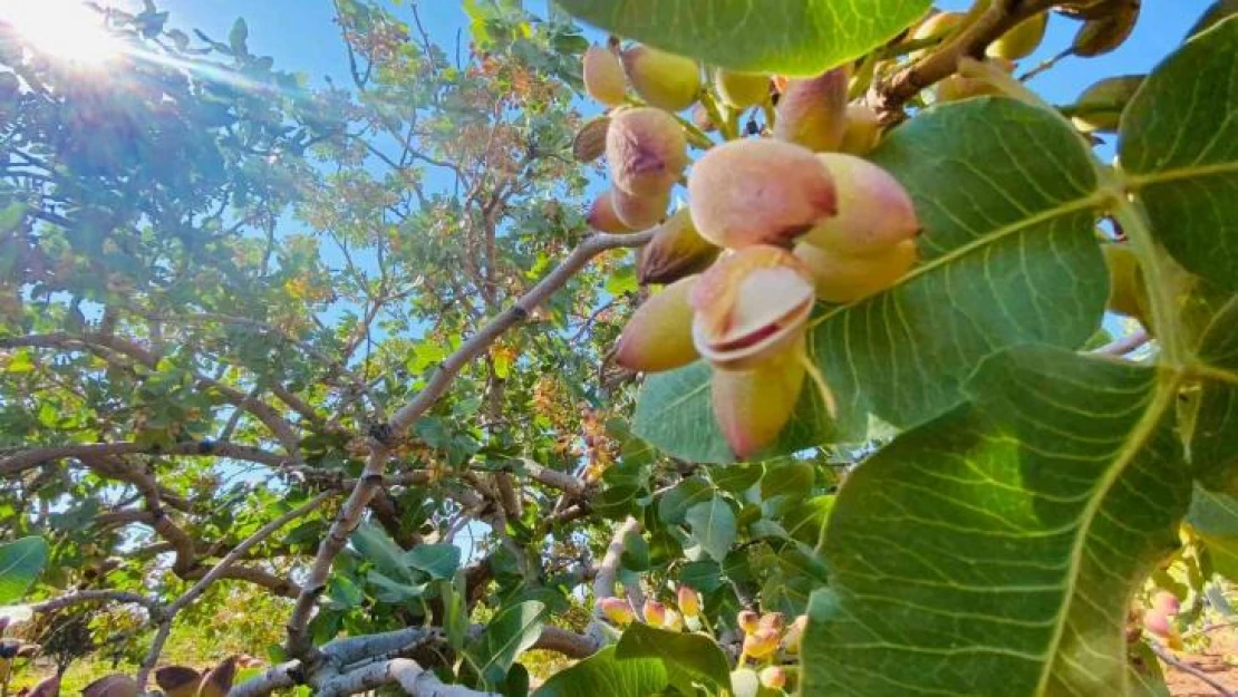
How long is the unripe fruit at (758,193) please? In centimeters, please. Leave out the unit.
2
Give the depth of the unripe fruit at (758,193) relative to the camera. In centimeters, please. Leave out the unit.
18
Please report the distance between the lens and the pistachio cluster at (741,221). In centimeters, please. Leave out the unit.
18
